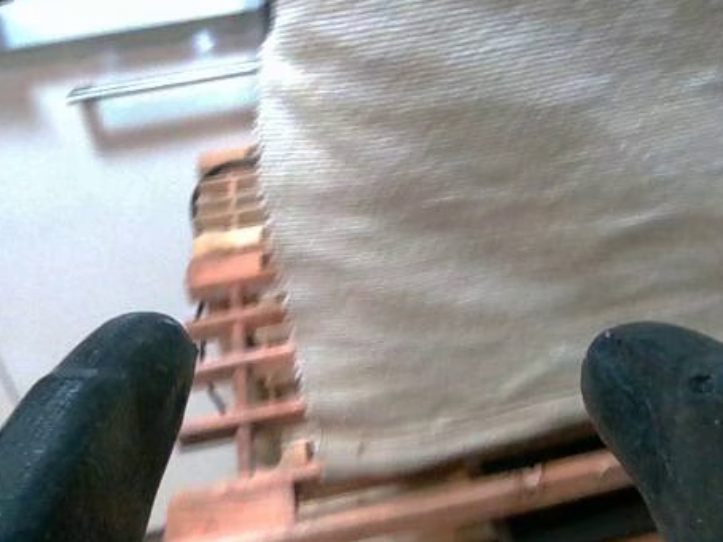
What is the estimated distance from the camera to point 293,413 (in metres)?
0.33

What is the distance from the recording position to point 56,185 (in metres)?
0.68

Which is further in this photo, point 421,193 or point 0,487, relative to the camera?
point 421,193

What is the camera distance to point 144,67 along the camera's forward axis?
0.64 m

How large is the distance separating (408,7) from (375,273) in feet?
0.29

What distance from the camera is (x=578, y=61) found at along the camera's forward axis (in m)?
0.21

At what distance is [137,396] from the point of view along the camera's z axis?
0.263ft

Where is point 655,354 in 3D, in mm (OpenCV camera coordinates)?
(39, 11, 86)

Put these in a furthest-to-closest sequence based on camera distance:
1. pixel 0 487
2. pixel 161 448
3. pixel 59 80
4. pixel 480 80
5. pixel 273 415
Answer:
pixel 59 80
pixel 273 415
pixel 480 80
pixel 161 448
pixel 0 487

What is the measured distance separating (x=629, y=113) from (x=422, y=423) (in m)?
0.14

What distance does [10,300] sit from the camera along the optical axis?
0.73 m

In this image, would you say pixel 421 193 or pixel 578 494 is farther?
pixel 578 494

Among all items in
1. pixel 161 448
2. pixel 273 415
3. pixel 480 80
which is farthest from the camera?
pixel 273 415

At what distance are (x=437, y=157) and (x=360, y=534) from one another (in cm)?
16.4

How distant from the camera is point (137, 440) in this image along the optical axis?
0.259 feet

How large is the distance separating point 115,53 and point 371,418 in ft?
1.73

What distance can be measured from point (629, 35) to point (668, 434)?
16.5cm

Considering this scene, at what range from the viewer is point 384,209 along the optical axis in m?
0.22

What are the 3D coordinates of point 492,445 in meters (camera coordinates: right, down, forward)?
(0.055, 0.073, 0.268)

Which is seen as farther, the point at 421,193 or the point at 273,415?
the point at 273,415

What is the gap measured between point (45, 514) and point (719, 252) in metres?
0.25

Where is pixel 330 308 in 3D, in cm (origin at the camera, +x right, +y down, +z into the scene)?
(-1.2, 1.4, 23.8)

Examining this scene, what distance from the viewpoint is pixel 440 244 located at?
0.23 m
